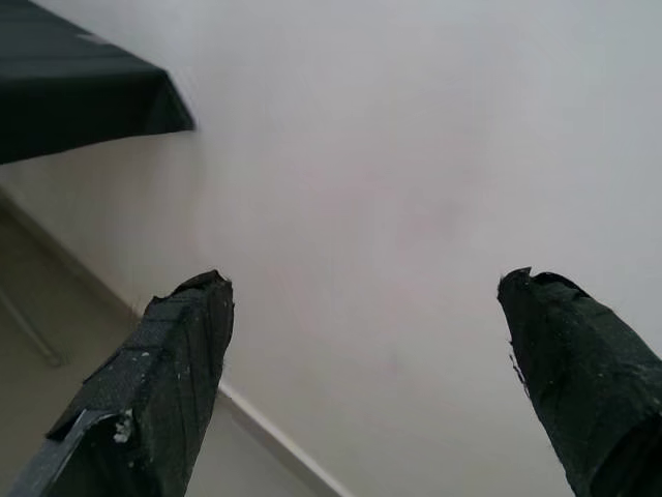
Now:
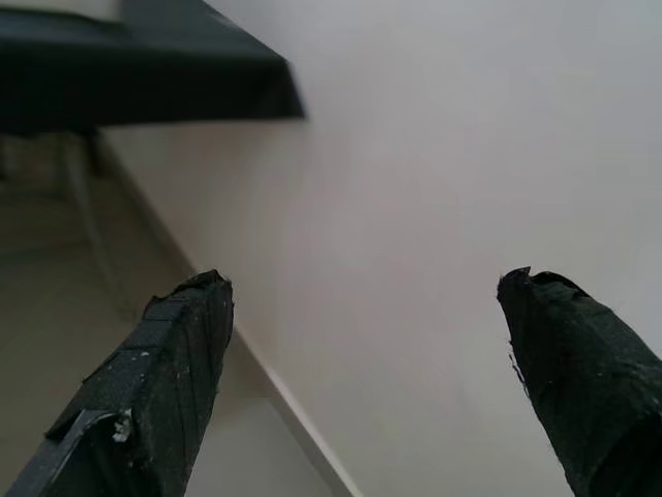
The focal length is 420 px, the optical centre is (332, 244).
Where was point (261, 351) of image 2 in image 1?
hidden
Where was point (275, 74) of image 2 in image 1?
[156, 86]
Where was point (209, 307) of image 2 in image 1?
on the gripper
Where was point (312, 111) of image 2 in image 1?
[200, 118]
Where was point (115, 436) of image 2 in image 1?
on the gripper
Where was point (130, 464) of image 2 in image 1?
on the gripper
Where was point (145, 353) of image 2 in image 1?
on the gripper
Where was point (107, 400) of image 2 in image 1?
on the gripper
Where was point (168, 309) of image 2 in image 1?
on the gripper
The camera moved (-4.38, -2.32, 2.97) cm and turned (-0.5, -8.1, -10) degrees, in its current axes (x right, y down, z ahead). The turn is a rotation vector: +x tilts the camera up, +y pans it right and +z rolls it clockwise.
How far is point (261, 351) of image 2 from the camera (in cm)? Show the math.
Same point in image 1: hidden, so can't triangulate
Depth by eye ≈ 90.3 cm
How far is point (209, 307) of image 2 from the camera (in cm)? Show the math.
Same point in image 1: it moves with the camera, so can't triangulate
Depth by eye ≈ 8.9 cm
